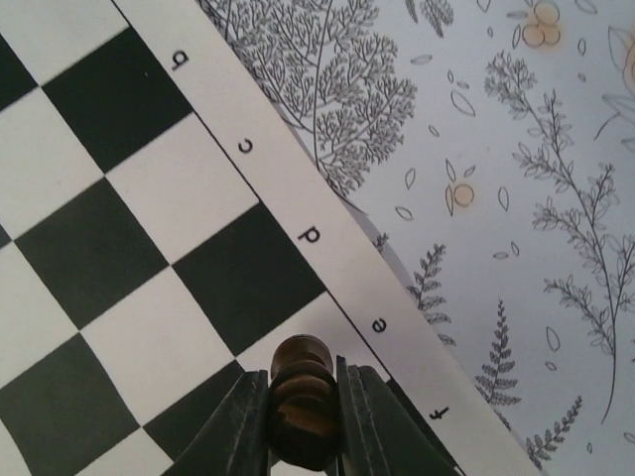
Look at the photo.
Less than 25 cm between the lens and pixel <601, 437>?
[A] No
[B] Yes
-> [B]
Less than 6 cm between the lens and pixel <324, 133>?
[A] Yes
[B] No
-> [B]
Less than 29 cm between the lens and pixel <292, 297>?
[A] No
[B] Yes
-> [B]
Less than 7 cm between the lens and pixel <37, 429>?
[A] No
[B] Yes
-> [A]
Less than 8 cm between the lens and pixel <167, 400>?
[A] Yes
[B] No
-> [B]
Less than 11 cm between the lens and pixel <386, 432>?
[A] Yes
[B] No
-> [A]
